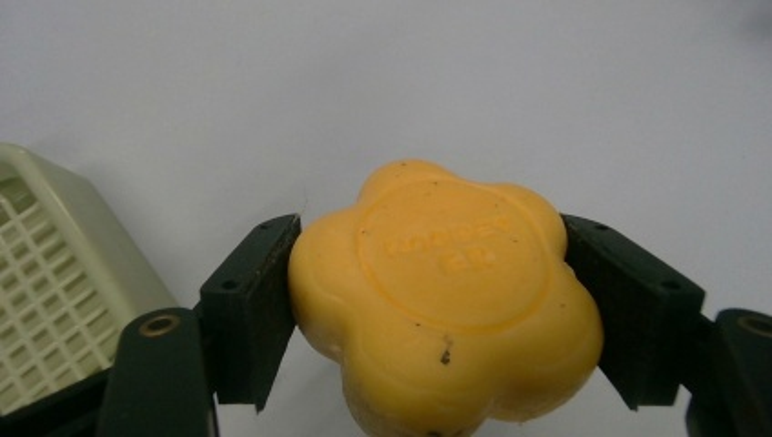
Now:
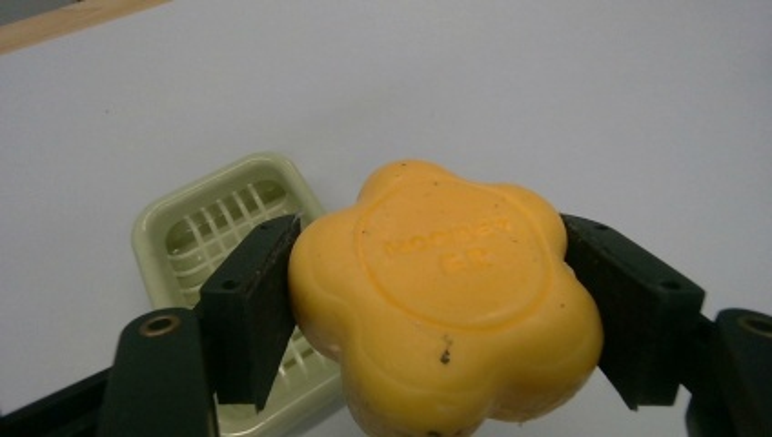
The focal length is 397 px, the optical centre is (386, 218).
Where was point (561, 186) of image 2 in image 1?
[391, 125]
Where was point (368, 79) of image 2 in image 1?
[163, 35]
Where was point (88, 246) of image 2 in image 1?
out of view
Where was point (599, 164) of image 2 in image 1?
[436, 92]
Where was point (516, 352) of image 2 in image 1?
moved
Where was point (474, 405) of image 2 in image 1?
on the gripper
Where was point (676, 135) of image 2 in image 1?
[524, 43]
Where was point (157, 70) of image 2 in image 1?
out of view
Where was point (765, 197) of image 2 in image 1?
[622, 99]
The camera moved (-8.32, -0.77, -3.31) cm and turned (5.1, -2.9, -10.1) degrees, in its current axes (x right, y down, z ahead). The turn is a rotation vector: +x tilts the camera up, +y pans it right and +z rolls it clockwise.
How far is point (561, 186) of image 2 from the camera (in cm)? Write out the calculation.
Match in image 1: (391, 125)
Lens distortion: small
Without the rotation = (391, 125) rotated by (-5.1, 2.9, 10.1) degrees = (424, 165)
Disparity in x = 424 − 561 = -137 px
Pixels from centre = 424 − 386 = 38 px
Depth = (focal length × move right − pixels from centre × move ahead) / disparity = (397 × (-8.32) − 38 × (-3.31)) / (-137) = (-3303.04 − (-125.78)) / (-137) = -3177.26 / (-137) = 23.2 cm
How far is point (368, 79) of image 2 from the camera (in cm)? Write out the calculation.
Match in image 1: (163, 35)
Lens distortion: small
Without the rotation = (163, 35) rotated by (-5.1, 2.9, 10.1) degrees = (227, 48)
Disparity in x = 227 − 368 = -141 px
Pixels from centre = 227 − 386 = -159 px
Depth = (focal length × move right − pixels from centre × move ahead) / disparity = (397 × (-8.32) − (-159) × (-3.31)) / (-141) = (-3303.04 − 526.29) / (-141) = -3829.33 / (-141) = 27.2 cm
